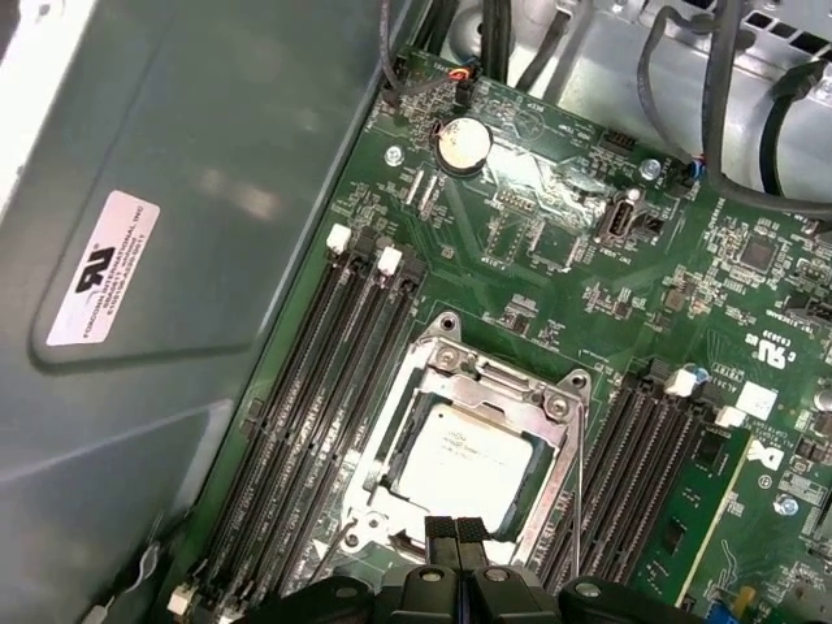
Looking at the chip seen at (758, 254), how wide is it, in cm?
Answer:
1.2 cm
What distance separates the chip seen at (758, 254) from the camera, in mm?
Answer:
199 mm
